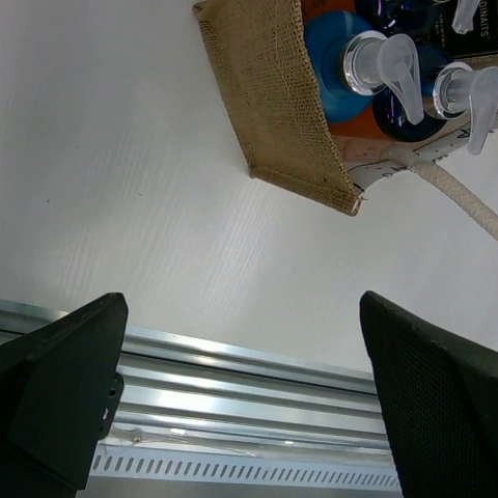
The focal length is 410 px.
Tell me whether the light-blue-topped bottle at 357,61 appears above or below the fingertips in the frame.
The light-blue-topped bottle at 357,61 appears above the fingertips in the frame.

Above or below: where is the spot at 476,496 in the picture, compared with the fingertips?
In the picture, the spot at 476,496 is below the fingertips.

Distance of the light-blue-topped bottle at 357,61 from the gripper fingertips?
I estimate 124 millimeters.

